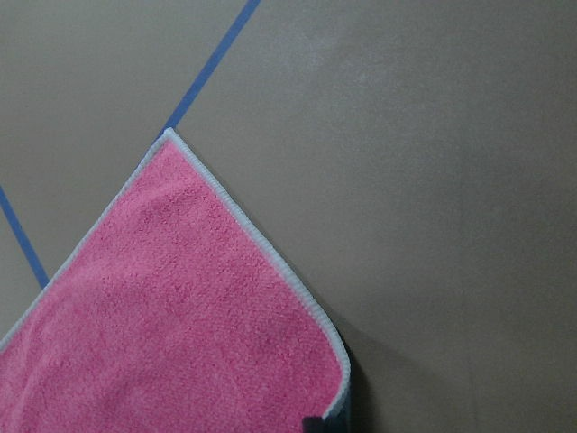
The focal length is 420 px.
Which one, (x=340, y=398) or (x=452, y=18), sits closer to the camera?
(x=340, y=398)

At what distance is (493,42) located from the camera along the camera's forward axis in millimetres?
187

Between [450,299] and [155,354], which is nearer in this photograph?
[450,299]

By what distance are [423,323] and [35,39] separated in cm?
45.1

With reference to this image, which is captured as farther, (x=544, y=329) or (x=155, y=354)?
(x=155, y=354)

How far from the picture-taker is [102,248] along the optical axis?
0.938 feet

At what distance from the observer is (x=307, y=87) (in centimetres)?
23.3

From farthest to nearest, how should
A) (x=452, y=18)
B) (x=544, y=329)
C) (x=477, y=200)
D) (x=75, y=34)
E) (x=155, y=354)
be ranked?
(x=75, y=34)
(x=155, y=354)
(x=452, y=18)
(x=477, y=200)
(x=544, y=329)

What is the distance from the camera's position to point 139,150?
0.966 feet

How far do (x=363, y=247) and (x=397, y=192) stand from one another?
3.0cm

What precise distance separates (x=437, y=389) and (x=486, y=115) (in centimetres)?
11.8

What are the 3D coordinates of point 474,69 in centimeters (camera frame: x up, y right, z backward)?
(6.6, 8.4, -18.8)

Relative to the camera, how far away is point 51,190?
33.9 cm

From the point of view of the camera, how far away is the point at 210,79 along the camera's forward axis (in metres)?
0.274

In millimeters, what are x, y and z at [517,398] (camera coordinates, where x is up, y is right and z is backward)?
(-68, 85, -153)

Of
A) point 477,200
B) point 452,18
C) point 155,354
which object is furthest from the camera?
point 155,354

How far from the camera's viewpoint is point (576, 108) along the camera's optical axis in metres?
0.164

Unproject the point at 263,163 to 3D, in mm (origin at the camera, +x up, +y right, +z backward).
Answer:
(29, -14, -236)

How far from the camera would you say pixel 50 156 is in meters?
0.351

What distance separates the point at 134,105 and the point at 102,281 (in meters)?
0.131

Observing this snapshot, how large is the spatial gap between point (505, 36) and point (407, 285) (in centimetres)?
11.9

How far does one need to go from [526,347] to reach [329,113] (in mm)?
141

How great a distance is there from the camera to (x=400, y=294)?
0.183 m
